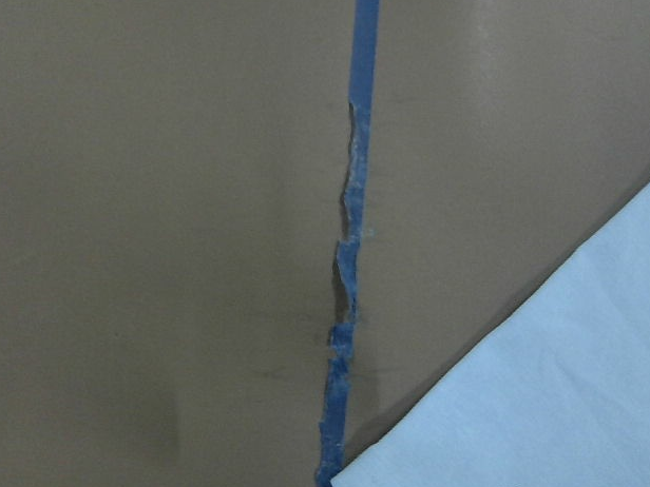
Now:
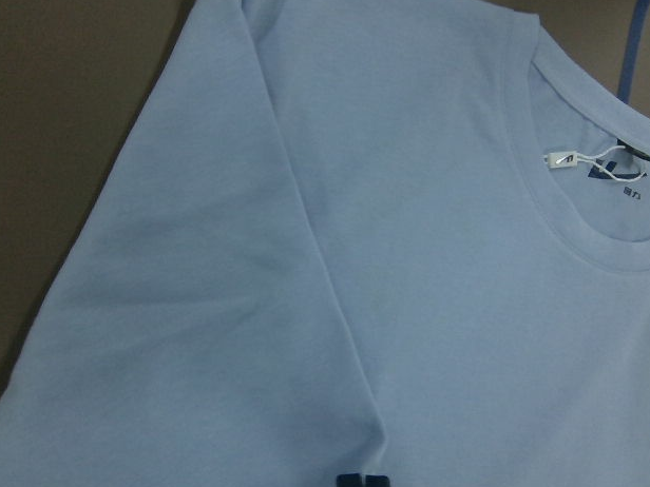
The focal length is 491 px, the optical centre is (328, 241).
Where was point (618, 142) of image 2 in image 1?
out of view
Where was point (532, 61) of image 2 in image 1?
out of view
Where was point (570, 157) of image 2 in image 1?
out of view
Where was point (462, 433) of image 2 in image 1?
out of view
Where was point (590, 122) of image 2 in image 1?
out of view
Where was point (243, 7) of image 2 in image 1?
out of view
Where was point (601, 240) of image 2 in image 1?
out of view
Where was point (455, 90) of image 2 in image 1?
out of view
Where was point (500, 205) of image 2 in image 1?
out of view
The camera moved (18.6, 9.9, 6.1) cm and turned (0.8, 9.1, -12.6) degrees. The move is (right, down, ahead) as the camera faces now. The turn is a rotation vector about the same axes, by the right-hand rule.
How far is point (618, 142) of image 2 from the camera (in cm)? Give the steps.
Same point in image 1: out of view, so can't triangulate
Depth ~ 28.2 cm
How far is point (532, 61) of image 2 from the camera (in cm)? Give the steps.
Same point in image 1: out of view, so can't triangulate
Depth ~ 26.2 cm
